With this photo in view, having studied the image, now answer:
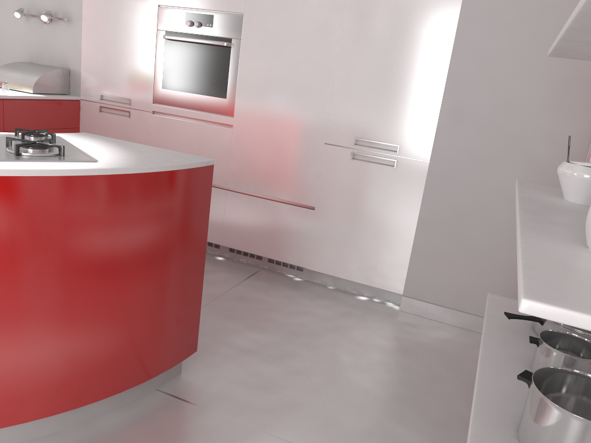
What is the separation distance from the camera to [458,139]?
2.70 m

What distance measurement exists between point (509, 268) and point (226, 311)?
58.9 inches

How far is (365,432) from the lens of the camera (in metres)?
1.89

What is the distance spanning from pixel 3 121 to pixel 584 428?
10.6 feet

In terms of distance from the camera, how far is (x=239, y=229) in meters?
3.30

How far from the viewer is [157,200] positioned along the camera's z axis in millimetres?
1676

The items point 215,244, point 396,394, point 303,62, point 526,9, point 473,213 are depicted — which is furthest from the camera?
point 215,244

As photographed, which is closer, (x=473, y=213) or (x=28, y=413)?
(x=28, y=413)

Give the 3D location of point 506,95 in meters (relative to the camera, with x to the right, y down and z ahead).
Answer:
(1.04, -0.62, 2.57)

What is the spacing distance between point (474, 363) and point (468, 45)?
156 cm

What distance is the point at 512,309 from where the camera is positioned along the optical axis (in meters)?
2.12

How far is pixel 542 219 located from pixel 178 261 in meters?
1.17

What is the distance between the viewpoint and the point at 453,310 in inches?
113

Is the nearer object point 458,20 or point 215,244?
point 458,20

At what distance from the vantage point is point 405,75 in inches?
108

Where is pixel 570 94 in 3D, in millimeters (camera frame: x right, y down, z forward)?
(1303, -603, 2465)

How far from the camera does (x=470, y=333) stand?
2.81 metres

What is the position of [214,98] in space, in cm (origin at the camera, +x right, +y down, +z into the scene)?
(-50, -75, 319)

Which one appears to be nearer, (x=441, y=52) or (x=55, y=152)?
(x=55, y=152)

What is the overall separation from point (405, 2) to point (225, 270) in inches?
72.0

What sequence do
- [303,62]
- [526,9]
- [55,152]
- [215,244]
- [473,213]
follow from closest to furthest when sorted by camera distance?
[55,152] → [526,9] → [473,213] → [303,62] → [215,244]

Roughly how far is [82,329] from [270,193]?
1.72m

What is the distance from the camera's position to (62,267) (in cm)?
150
